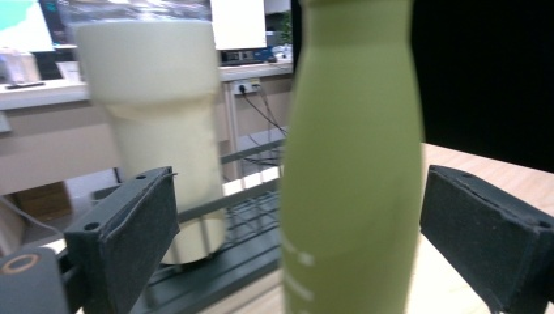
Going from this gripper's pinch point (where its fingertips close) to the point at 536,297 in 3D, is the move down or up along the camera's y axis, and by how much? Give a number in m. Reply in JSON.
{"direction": "down", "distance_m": 0.023}

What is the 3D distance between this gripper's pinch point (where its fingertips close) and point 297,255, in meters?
0.037

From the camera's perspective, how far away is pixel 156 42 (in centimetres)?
17.5

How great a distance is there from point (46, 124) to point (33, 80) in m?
0.329

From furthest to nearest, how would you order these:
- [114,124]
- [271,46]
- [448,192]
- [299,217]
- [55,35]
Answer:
[271,46], [55,35], [114,124], [299,217], [448,192]

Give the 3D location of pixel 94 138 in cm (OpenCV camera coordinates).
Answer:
(-86.5, -9.1, 133.5)

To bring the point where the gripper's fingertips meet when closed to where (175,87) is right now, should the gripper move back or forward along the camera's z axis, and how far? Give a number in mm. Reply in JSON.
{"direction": "forward", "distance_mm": 75}

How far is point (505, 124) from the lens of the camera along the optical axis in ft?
3.359

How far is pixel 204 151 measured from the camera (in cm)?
22.5

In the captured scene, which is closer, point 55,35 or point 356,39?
point 356,39

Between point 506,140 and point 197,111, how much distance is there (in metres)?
1.222

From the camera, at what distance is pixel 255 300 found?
0.877 ft

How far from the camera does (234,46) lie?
6.406 feet

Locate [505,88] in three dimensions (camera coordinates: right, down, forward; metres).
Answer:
(0.804, -0.243, 0.993)

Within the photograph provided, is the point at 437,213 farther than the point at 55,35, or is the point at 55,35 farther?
the point at 55,35

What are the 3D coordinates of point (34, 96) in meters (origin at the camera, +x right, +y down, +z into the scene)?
(-0.990, -0.249, 1.148)

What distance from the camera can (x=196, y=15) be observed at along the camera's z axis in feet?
0.647

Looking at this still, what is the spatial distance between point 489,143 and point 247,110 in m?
1.255

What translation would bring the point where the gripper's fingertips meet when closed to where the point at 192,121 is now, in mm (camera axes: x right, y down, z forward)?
(-73, -35, 99)

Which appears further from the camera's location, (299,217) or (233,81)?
(233,81)

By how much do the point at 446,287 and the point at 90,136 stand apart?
1497 millimetres

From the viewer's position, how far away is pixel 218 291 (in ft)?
0.863

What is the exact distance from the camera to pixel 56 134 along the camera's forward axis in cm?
125.0

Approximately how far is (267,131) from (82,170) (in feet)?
3.503

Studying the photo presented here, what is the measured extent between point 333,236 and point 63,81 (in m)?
1.665

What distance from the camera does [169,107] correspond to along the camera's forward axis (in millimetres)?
196

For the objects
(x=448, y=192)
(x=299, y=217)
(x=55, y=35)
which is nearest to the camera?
(x=448, y=192)
